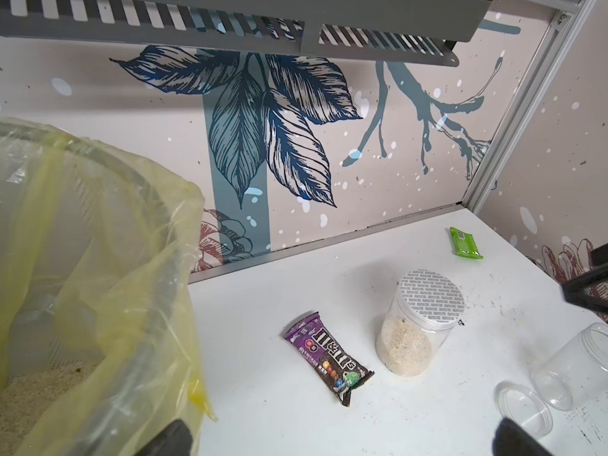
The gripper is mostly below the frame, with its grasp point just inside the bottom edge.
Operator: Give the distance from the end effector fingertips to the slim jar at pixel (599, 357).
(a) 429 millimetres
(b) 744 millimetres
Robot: (a)
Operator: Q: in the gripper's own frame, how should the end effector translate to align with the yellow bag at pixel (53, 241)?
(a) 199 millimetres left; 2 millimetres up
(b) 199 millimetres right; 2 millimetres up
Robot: (a)
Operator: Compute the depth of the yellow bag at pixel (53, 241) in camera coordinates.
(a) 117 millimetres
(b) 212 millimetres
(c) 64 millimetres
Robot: (b)
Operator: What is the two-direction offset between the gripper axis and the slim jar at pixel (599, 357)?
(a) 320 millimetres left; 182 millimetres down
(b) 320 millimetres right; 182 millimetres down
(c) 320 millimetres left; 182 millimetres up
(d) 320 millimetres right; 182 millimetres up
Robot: (b)
